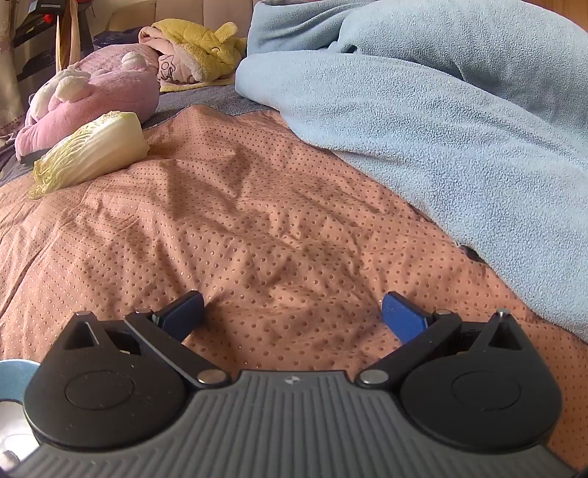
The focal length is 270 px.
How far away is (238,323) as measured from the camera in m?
0.121

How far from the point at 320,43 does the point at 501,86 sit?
15.90 inches

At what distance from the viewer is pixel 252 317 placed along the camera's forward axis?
12.4 centimetres

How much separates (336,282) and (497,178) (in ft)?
0.384

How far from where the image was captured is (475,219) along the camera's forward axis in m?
0.144

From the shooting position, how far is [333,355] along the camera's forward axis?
0.332ft

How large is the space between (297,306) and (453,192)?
12.0cm

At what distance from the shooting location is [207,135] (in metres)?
0.287

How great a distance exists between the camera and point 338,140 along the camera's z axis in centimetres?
23.9

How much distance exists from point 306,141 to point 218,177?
105mm

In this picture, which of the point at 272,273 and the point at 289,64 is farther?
the point at 289,64

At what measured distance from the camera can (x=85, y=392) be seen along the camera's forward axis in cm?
3.9

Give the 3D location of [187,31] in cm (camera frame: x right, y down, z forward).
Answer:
(-39.9, -75.3, 77.8)

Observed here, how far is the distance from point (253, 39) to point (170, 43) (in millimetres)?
490

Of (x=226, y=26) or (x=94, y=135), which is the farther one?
(x=226, y=26)

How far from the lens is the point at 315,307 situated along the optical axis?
0.128m

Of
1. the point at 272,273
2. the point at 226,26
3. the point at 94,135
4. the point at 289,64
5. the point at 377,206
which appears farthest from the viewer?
the point at 226,26

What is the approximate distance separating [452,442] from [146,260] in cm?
16.9

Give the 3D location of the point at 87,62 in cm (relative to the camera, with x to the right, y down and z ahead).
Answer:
(-85.9, -70.1, 73.4)

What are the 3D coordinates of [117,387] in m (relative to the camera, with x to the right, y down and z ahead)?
(-0.039, 0.035, 0.044)

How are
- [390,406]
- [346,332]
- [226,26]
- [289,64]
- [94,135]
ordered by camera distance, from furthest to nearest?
[226,26] > [289,64] > [94,135] > [346,332] > [390,406]

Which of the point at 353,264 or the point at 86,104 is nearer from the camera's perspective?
the point at 353,264

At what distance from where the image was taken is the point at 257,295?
134mm
